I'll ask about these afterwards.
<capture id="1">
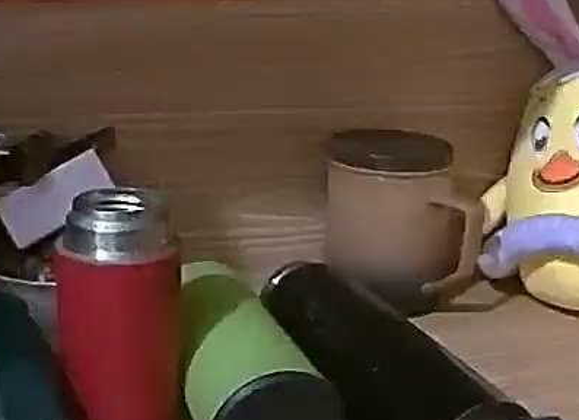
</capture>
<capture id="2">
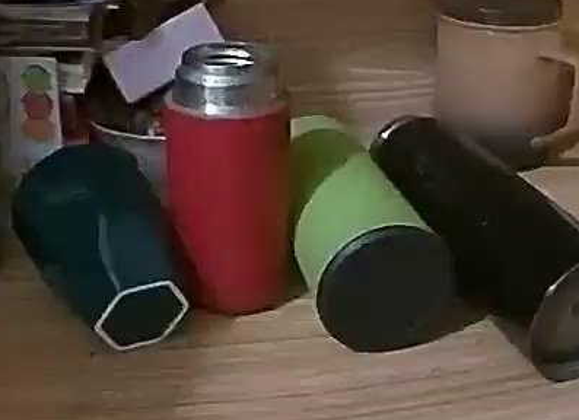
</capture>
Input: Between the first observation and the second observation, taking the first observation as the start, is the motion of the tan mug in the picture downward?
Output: no
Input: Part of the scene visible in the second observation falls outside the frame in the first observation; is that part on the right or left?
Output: left
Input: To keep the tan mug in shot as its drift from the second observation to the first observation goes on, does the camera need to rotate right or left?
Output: left
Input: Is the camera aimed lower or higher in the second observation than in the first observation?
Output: lower
